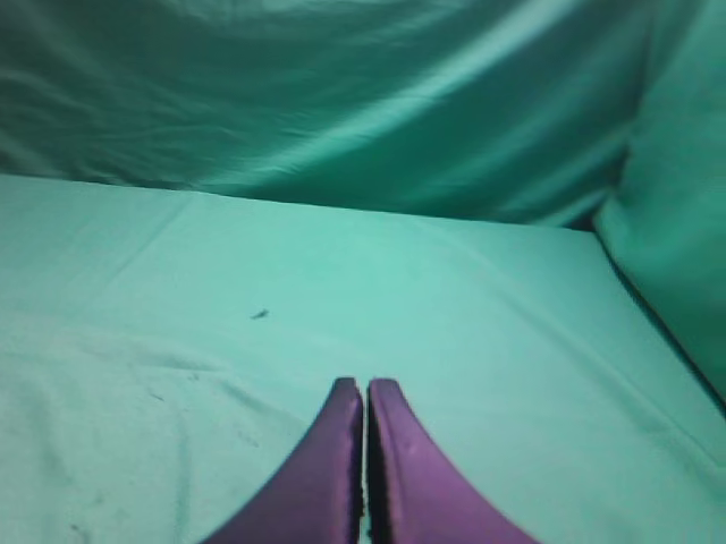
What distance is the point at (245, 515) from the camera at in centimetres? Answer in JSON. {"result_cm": 6.9}
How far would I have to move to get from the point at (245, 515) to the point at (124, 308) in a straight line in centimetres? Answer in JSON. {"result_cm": 47.8}
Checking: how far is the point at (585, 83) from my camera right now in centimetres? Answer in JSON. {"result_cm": 62.5}
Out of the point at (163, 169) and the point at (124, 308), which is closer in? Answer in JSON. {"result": "point at (124, 308)"}
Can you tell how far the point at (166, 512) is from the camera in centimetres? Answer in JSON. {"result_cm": 32.2}
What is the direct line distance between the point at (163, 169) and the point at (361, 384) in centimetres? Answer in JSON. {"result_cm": 66.9}
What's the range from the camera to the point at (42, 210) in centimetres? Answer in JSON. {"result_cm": 67.4}
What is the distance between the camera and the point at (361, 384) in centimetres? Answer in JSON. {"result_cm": 10.9}
